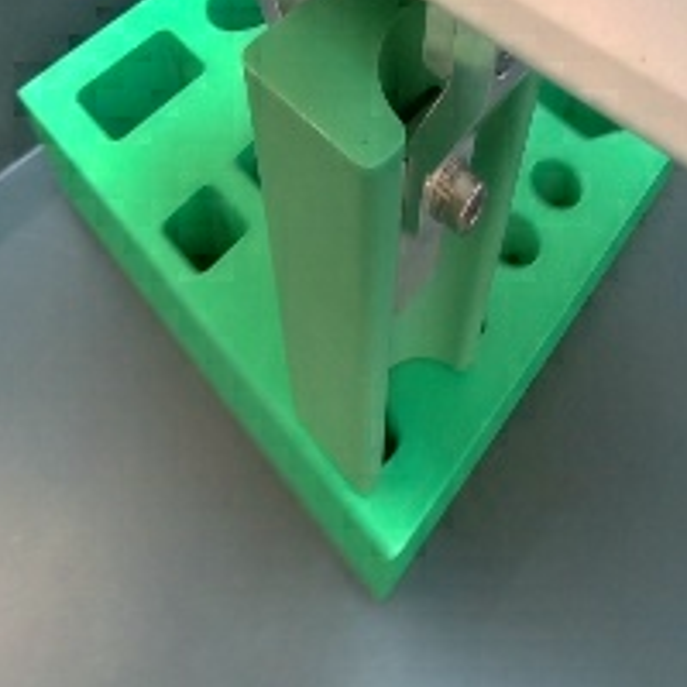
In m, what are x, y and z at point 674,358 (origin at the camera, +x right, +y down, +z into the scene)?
(0.156, 0.006, 0.253)

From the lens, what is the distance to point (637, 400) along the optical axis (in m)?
0.243

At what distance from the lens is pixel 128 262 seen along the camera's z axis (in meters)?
0.239

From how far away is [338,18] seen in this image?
0.108 metres

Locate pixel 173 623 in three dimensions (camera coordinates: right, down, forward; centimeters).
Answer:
(-6.4, 7.9, 19.8)

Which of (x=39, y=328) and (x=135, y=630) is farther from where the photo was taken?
(x=39, y=328)

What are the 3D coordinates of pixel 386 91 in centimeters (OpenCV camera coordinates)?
(0.9, -3.9, 11.1)

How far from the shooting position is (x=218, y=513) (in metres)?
0.216

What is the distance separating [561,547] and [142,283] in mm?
197

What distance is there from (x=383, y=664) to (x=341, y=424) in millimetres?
82

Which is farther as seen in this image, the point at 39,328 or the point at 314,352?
the point at 39,328

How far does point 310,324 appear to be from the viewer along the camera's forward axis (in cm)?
14.0

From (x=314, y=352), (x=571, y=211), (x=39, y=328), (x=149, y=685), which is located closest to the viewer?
(x=314, y=352)

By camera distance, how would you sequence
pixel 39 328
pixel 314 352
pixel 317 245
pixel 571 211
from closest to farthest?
pixel 317 245, pixel 314 352, pixel 571 211, pixel 39 328

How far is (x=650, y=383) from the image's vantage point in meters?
0.247

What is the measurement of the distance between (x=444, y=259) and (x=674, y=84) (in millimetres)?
100

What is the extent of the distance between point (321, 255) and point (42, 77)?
19.8 cm

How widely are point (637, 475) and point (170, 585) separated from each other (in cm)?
19.6

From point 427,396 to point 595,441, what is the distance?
0.097 m

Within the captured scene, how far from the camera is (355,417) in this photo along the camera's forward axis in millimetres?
148

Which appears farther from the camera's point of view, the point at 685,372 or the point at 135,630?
the point at 685,372

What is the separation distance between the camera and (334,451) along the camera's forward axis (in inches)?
6.61

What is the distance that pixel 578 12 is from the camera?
0.221 feet
